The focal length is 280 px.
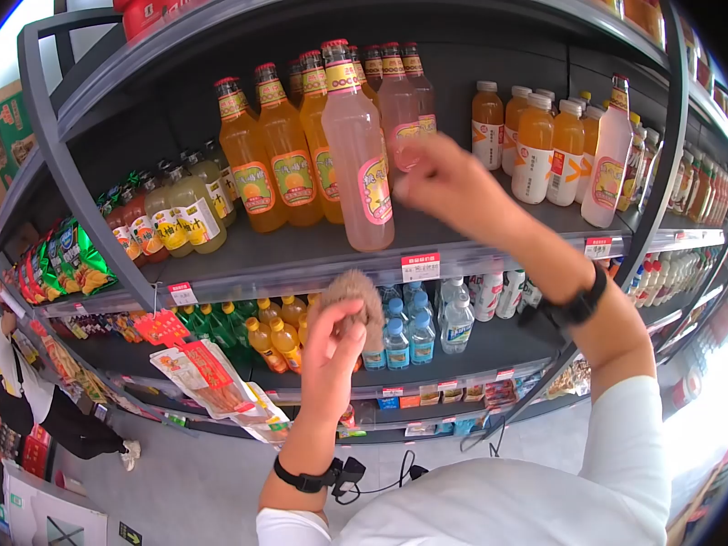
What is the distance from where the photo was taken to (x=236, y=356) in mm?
801

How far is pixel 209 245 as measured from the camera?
1.428 ft

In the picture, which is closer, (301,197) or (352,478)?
(352,478)

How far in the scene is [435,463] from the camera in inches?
45.44

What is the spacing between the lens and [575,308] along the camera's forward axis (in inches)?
8.90

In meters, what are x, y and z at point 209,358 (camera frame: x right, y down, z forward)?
(-0.305, 0.168, 0.472)

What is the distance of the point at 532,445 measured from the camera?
1.05 meters

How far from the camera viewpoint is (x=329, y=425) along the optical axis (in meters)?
0.27

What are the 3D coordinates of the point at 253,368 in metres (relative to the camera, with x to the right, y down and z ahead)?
(-0.316, 0.274, 0.722)

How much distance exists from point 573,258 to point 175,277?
1.849 ft

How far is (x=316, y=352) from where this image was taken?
0.27 m

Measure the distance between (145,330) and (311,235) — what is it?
0.36 meters

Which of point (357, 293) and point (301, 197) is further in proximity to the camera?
point (301, 197)

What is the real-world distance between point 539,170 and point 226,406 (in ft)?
2.53

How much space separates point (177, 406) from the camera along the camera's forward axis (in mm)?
1009

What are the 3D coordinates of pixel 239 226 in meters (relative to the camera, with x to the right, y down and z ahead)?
(-0.233, -0.090, 0.486)

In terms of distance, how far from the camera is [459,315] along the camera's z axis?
0.60 m

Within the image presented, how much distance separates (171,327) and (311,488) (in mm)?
358

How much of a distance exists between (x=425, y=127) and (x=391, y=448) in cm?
133.0

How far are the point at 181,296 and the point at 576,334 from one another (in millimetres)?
555
